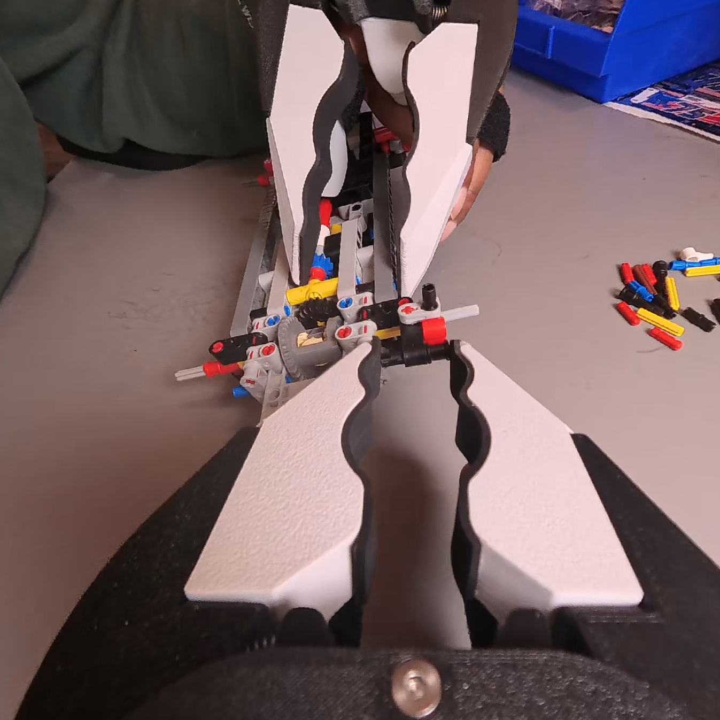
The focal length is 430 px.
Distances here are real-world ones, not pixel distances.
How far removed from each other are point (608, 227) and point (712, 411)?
13.9 centimetres

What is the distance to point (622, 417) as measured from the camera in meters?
0.176

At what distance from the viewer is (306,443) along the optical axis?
92 millimetres

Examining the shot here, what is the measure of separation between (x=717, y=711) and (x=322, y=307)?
0.556ft

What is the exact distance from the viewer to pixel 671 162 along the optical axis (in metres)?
0.293

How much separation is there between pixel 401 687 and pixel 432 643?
4.30 inches

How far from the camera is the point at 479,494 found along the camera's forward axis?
75mm

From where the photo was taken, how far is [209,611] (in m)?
0.062

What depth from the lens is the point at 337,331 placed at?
0.555 ft

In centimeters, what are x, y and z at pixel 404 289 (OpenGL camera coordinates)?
(1.9, 2.9, -18.1)

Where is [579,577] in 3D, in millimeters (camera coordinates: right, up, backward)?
(33, -33, -59)

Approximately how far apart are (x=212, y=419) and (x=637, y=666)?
201 mm

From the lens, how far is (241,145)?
1.260 ft

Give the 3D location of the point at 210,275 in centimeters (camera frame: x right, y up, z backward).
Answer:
(-9.3, 5.3, -29.6)

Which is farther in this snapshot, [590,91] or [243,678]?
[590,91]

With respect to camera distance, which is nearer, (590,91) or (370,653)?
(370,653)

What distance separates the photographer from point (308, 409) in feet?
0.334

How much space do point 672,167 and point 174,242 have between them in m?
0.357

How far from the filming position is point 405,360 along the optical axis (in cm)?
14.5

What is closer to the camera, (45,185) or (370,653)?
(370,653)

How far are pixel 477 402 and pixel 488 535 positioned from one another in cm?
3.8
